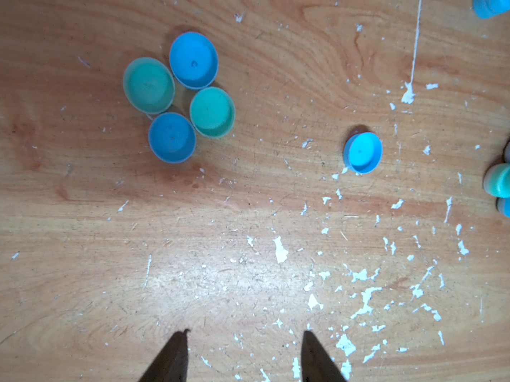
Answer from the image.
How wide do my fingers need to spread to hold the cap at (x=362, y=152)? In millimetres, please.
~30 millimetres
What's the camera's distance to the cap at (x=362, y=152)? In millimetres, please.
~173 millimetres
